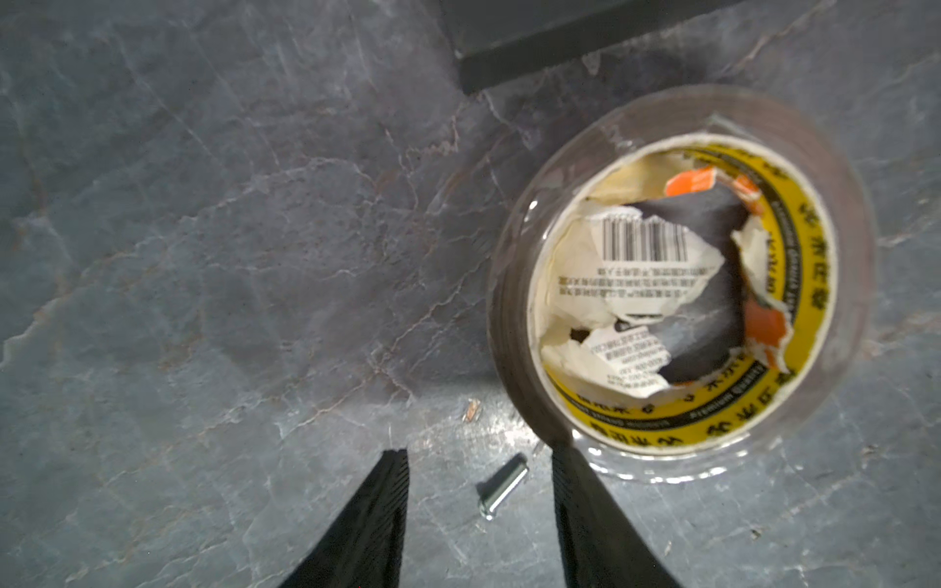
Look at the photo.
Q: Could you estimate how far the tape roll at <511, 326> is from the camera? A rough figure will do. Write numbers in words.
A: nine centimetres
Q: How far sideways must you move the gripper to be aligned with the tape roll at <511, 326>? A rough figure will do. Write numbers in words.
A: one centimetre right
